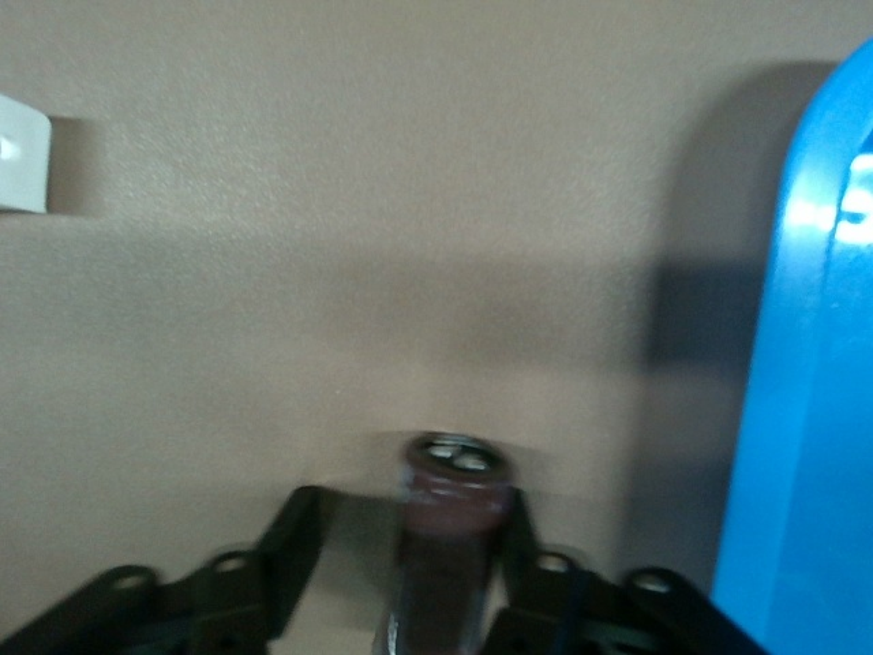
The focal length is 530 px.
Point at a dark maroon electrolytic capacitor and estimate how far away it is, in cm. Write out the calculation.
Position in the image: (456, 474)
Edge pixels: (400, 541), (493, 555)
Apparent size = sqrt((493 - 400)^2 + (555 - 541)^2) = 94 px
Actual size ≈ 2.4 cm
Distance = focal length * actual size / apparent size = 530 * 2.4 / 94 = 13.5 cm
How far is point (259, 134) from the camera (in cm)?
13.9
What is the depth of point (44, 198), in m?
0.139
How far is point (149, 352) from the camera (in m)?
0.148
